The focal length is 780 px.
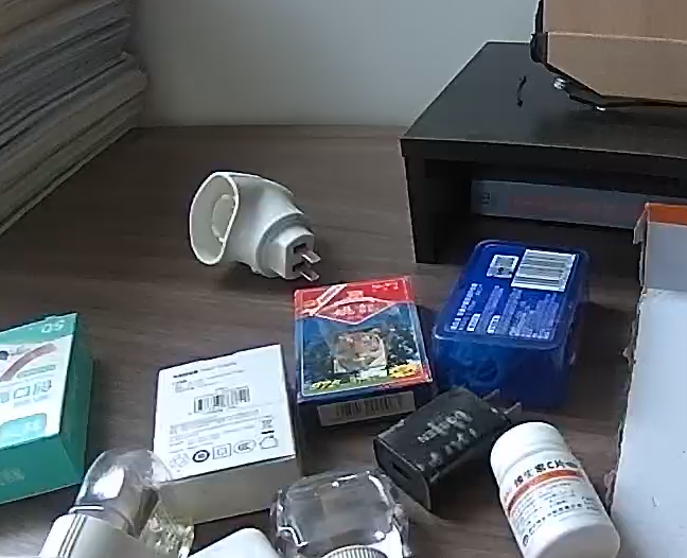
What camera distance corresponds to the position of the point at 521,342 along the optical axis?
0.32m

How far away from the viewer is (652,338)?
0.35m

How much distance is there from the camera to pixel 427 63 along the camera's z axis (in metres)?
0.61

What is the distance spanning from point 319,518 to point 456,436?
65 millimetres

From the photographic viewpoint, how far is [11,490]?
327 millimetres

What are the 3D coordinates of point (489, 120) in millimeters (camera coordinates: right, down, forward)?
(77, -87, 421)

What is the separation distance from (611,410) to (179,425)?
0.601 feet

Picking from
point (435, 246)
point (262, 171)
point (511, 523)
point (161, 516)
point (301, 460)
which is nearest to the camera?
point (511, 523)

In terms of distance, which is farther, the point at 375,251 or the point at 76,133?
the point at 76,133

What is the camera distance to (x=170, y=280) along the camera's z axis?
1.564 feet

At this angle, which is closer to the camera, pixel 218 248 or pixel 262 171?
pixel 218 248

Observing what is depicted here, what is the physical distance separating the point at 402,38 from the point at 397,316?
1.040ft

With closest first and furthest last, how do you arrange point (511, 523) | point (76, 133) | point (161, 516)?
point (511, 523) < point (161, 516) < point (76, 133)

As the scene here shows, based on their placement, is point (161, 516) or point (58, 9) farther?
point (58, 9)

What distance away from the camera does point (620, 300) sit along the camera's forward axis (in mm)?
390

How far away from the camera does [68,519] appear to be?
0.24 m

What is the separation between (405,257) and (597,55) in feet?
0.52

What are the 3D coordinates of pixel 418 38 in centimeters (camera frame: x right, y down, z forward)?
(5.4, -19.1, 60.6)

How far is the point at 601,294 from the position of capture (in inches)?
15.66

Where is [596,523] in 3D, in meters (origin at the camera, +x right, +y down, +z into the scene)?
(0.081, 0.078, 0.237)

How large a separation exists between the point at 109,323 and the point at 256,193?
0.369ft

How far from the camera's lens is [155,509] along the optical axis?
0.920 ft

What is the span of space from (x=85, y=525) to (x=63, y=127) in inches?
18.27
